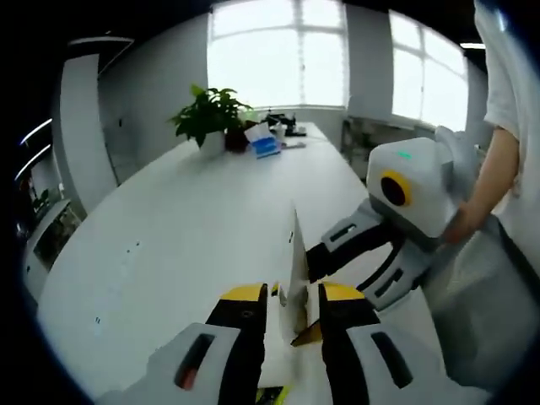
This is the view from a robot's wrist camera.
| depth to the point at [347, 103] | 1.83m |
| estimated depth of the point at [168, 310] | 0.21m |
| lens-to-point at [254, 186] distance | 0.53m |
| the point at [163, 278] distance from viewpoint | 0.25m |
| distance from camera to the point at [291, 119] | 1.28m |
